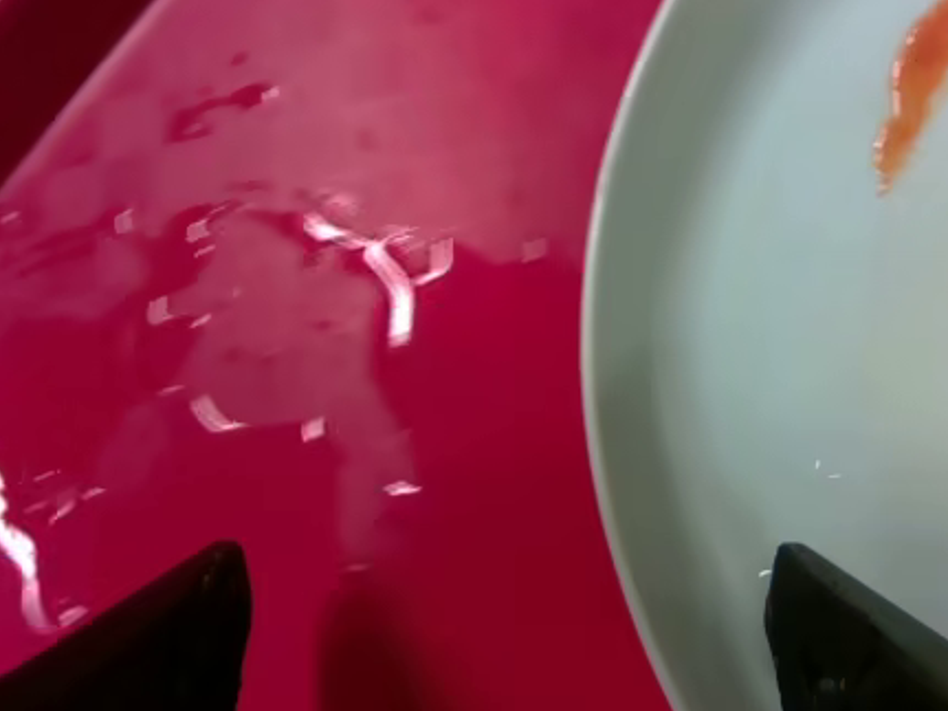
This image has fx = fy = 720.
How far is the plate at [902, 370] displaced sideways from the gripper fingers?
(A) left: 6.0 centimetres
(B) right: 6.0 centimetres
B
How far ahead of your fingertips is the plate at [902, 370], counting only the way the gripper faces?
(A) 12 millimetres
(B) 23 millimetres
B
